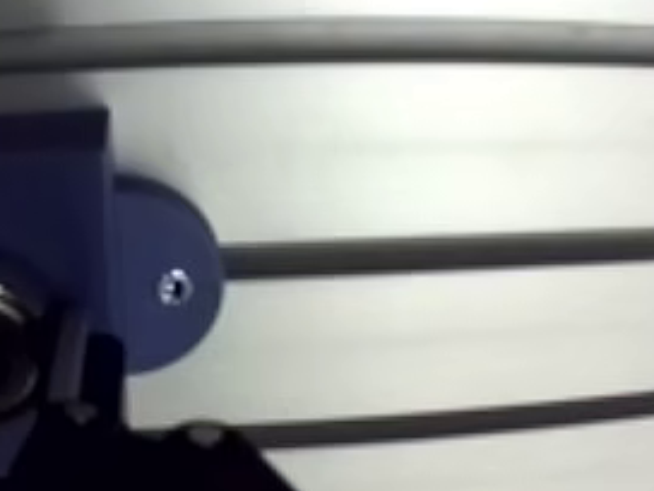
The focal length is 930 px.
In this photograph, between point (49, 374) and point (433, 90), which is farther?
point (433, 90)

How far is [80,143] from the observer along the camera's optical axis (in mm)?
167

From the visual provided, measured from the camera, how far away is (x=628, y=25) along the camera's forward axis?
20.2 cm

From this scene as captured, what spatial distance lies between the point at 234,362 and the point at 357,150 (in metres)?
0.059

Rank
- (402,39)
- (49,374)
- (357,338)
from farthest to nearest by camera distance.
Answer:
(357,338), (402,39), (49,374)

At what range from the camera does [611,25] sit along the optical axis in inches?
7.72

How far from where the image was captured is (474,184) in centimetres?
20.8

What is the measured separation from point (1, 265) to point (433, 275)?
0.100 m

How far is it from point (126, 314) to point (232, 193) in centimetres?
3.4

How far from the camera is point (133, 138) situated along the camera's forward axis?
189 mm

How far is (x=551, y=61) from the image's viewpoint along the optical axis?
0.655 ft

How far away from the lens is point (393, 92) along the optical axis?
19.5 cm

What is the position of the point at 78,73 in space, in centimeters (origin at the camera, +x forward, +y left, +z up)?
(18.0, 5.0, 3.5)

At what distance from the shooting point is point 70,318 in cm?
16.9

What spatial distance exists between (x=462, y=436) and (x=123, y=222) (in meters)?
0.111

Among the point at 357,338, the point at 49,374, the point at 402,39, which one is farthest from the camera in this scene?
the point at 357,338

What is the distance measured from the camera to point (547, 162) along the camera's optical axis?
0.208 metres

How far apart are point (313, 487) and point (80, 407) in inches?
4.81

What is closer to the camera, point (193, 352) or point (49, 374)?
point (49, 374)

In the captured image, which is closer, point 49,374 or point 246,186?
point 49,374

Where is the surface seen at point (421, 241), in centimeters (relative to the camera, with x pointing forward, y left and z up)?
(21.8, -2.3, 0.1)

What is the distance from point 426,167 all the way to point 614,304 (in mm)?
67

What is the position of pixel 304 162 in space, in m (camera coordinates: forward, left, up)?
(0.198, 0.005, 0.018)
